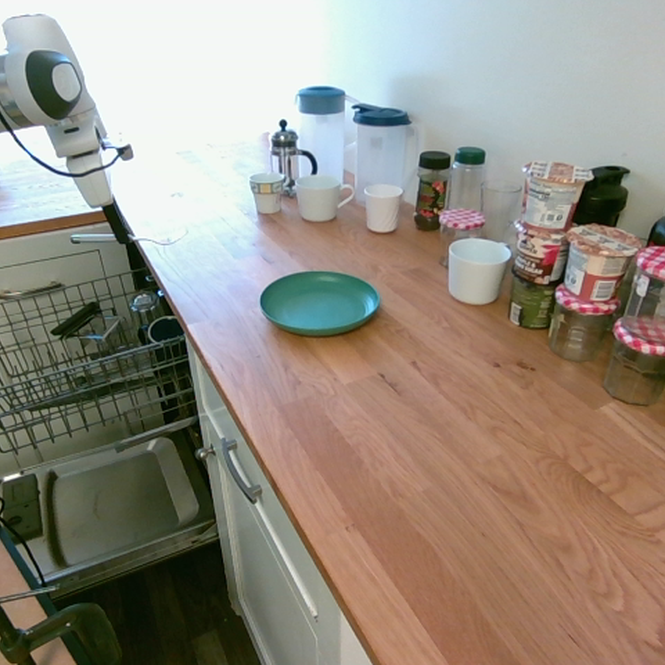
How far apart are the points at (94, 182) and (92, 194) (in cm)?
2.0
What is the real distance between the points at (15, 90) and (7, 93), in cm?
1.2
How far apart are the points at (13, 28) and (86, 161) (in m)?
0.18
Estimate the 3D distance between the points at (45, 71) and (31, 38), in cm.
6.7
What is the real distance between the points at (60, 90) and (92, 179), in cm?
12.7
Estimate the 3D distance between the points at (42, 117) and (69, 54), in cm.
12.8
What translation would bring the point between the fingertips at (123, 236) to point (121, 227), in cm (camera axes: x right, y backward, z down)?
0.4, 2.2, -1.1
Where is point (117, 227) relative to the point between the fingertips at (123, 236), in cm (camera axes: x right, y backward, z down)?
-0.2, 2.5, -1.0
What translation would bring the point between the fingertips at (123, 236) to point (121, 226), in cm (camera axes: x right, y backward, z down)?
0.5, 2.4, -1.3
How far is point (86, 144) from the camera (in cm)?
78.4
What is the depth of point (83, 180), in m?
0.80
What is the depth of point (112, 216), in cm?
91.6
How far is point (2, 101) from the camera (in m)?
0.69
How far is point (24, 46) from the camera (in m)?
0.70
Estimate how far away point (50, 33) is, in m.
0.74
